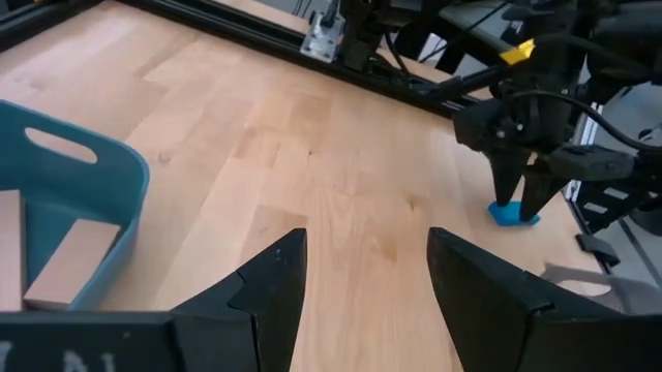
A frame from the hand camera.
### Work out how the tool tip must move in its own frame to touch the block at (79, 254).
18 centimetres left; 6 centimetres down; 10 centimetres forward

### Measured only along the gripper's pointing direction, how far away from the fingertips is the teal bin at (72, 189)?
13 centimetres

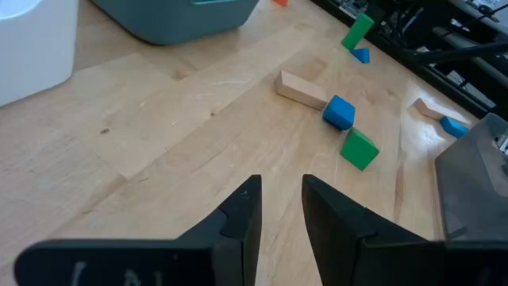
### Work out how the tool tip must move in its own frame to touch the tan wooden block at (300, 90).
4 centimetres right; 1 centimetre up; 19 centimetres forward

### Measured only along the gripper's pointing direction, how far away from the fingertips is the blue cube at (339, 111)?
18 centimetres

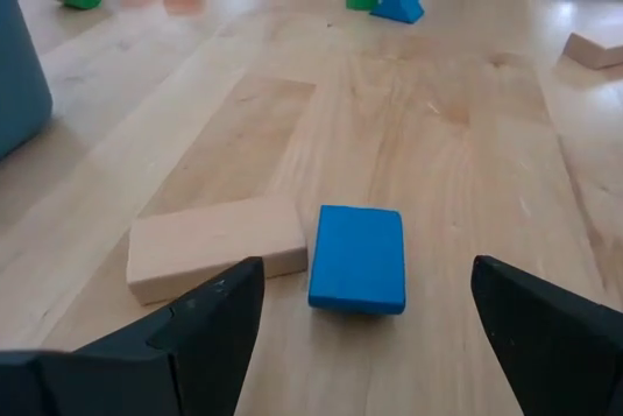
### Work out how the tool tip must move in its own frame to touch the grey bin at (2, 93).
15 centimetres left; 5 centimetres up; 8 centimetres forward

